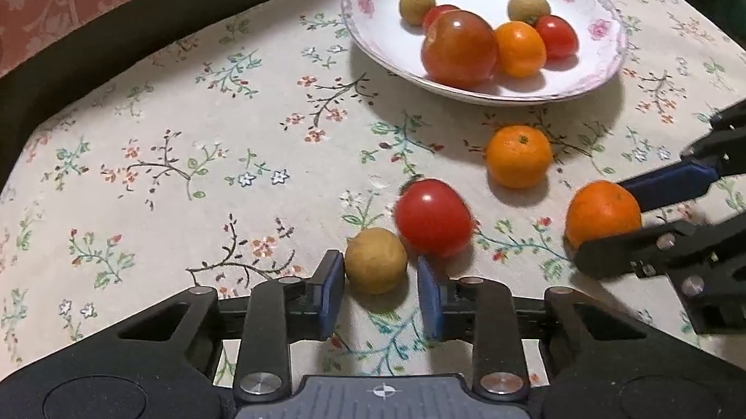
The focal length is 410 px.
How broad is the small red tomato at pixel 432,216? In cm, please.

3.3 cm

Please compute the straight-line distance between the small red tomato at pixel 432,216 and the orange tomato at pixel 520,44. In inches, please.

4.8 in

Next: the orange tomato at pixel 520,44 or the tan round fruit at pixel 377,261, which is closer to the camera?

the tan round fruit

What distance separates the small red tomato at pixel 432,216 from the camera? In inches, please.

6.1 in

